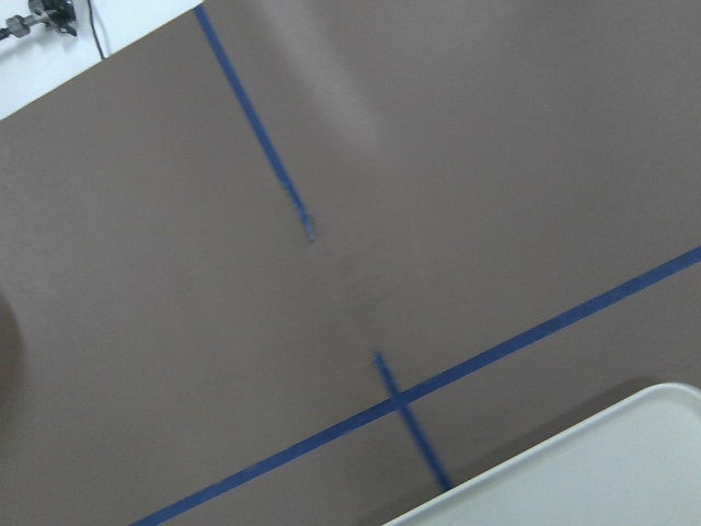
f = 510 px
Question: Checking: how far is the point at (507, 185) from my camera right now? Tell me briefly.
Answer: From where the picture was taken, the point at (507, 185) is about 0.407 m away.

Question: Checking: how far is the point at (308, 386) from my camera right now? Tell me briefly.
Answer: From where the picture was taken, the point at (308, 386) is about 0.412 m away.

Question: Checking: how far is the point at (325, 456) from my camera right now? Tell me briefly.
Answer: From where the picture was taken, the point at (325, 456) is about 0.403 m away.

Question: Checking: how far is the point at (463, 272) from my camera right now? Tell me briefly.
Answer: From where the picture was taken, the point at (463, 272) is about 0.404 m away.

